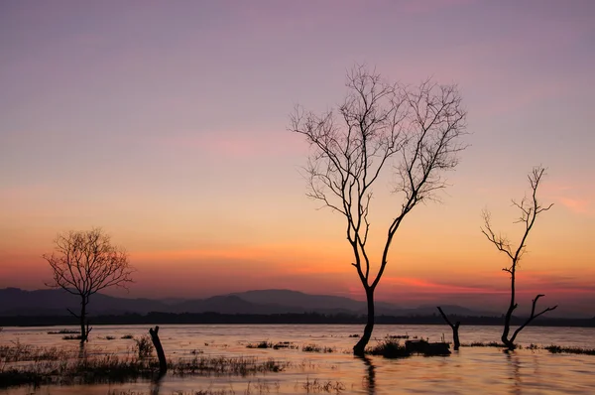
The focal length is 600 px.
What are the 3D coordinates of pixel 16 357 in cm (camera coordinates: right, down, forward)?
(-1923, 1095, 4106)

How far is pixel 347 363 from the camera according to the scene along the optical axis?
38594mm

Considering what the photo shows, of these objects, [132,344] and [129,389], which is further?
[132,344]

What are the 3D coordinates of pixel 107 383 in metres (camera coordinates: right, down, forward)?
(-8.73, 8.55, 27.61)

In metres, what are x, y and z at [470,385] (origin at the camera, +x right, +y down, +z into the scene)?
(7.93, 8.61, 27.52)

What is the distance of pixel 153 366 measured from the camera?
1347 inches

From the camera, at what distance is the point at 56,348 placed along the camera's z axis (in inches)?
2099

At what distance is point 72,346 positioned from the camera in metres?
57.8

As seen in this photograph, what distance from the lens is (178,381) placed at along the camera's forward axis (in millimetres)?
28484

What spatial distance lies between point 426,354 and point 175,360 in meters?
19.1

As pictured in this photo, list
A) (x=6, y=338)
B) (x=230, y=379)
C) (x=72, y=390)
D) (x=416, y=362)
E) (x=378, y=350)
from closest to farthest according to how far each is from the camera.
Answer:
(x=72, y=390) < (x=230, y=379) < (x=416, y=362) < (x=378, y=350) < (x=6, y=338)

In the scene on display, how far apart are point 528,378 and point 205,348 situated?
35.5m

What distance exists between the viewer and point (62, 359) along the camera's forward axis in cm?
4056

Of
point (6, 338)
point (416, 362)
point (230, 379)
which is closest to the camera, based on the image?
point (230, 379)

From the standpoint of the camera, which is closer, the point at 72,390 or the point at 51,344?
the point at 72,390

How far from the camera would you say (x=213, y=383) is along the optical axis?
28016 mm

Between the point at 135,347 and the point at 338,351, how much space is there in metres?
19.4

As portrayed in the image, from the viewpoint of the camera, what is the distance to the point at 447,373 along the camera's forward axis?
3275 cm

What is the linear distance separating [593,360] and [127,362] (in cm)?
3438

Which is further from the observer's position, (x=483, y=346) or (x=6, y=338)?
(x=6, y=338)

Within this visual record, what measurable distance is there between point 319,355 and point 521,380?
20.1 meters

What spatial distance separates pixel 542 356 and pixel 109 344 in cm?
4228

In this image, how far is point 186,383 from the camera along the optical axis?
27.8 metres
